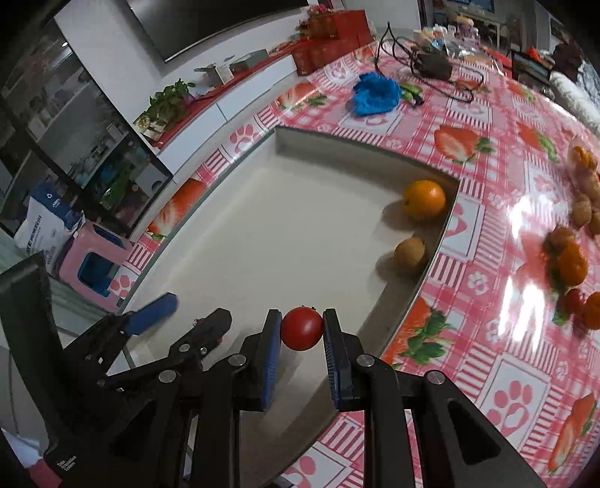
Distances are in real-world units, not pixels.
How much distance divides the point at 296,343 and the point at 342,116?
293 millimetres

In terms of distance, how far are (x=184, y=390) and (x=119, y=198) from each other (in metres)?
1.478

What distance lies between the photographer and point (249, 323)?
0.564 ft

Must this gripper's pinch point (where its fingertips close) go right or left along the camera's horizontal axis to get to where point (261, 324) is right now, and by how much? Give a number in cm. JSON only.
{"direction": "left", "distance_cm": 3.2}

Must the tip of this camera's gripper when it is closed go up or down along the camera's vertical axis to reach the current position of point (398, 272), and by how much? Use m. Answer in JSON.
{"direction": "up", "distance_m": 0.025}

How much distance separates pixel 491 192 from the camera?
6.49 inches

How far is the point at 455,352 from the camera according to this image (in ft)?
0.406

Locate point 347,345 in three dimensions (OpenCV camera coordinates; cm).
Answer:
(1.9, 3.7, 9.0)

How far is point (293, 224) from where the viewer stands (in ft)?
0.669

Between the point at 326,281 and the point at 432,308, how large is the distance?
0.269 ft

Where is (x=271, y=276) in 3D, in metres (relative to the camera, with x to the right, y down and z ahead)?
(-0.025, 0.016, 0.186)

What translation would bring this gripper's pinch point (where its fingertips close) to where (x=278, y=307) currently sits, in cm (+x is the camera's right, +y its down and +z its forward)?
(-2.0, 0.2, 4.3)

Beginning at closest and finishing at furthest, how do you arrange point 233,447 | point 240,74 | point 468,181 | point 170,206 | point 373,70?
1. point 233,447
2. point 468,181
3. point 170,206
4. point 373,70
5. point 240,74

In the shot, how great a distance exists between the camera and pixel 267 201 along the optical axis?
0.227m

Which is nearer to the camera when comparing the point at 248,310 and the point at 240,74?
the point at 248,310

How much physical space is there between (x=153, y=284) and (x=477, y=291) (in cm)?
29.5

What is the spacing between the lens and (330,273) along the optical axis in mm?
174

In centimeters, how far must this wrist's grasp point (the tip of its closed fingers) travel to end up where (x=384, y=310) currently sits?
6.0

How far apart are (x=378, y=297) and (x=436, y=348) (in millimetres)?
56

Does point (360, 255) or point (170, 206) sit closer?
point (360, 255)

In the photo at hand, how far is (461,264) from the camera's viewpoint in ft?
0.488

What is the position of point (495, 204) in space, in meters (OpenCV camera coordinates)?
(0.183, -0.049, 0.158)

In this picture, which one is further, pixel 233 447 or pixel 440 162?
pixel 440 162

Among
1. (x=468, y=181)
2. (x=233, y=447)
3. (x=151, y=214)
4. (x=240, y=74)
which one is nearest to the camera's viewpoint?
(x=233, y=447)

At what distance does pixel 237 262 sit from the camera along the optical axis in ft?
0.661

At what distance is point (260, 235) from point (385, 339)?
13.8cm

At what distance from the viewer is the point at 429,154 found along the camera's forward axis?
0.205 m
